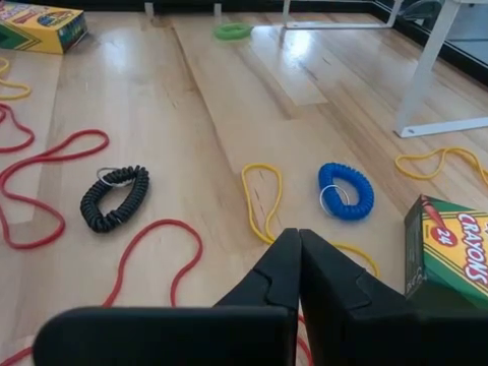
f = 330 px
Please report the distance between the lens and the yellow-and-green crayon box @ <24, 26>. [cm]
approx. 36.1 centimetres
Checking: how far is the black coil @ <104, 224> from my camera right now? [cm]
approx. 20.6 centimetres
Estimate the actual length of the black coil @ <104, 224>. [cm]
approx. 5.6 centimetres
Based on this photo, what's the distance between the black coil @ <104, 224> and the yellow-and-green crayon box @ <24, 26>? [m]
approx. 0.303 metres
